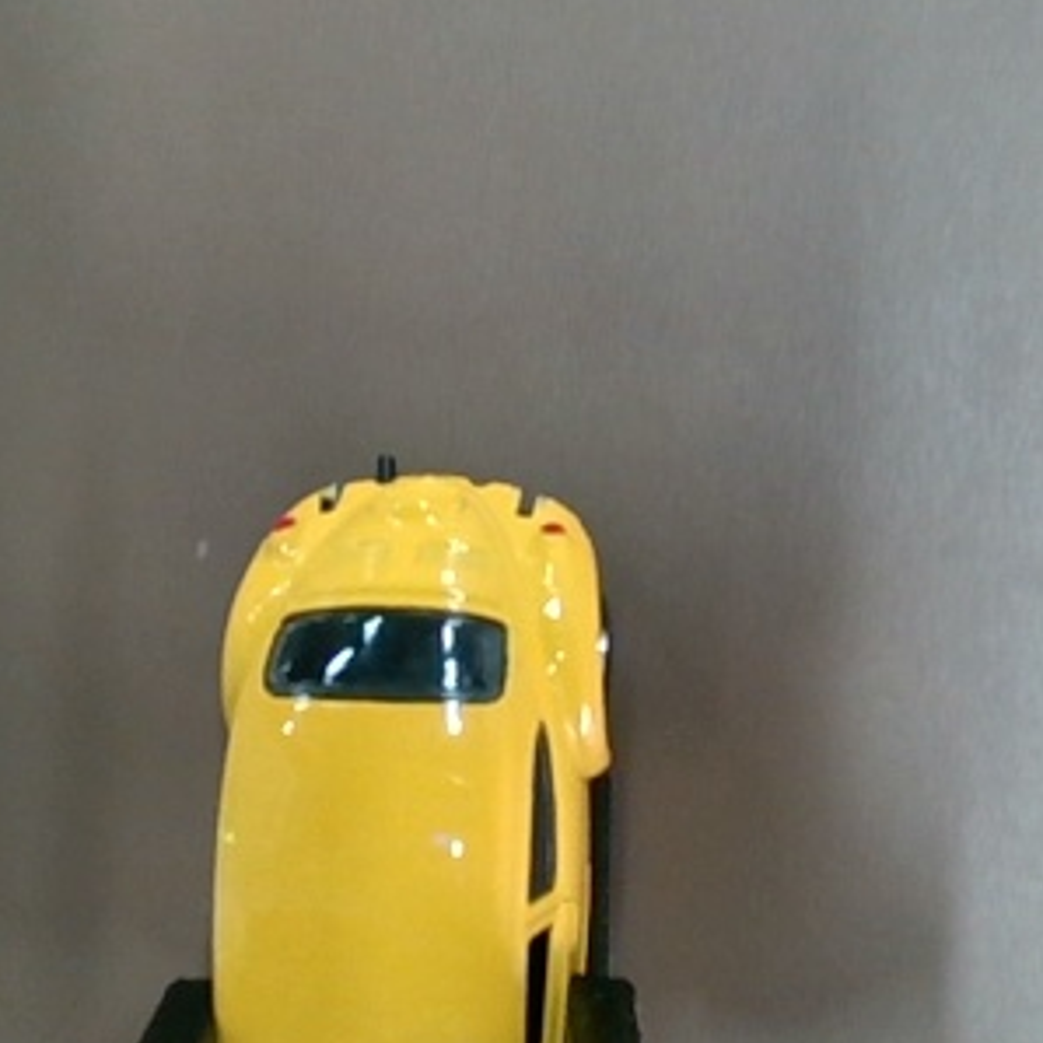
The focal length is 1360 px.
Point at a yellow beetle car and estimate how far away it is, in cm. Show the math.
Position in the image: (411, 859)
Edges: (214, 902), (592, 915)
Size in the image = sqrt((592 - 214)^2 + (915 - 902)^2) = 378 px
Actual size: about 4.2 cm
Distance = focal length * actual size / size in the image = 1360 * 4.2 / 378 = 15.1 cm
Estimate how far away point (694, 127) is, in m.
0.17
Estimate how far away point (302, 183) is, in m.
0.18
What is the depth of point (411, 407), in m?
0.17
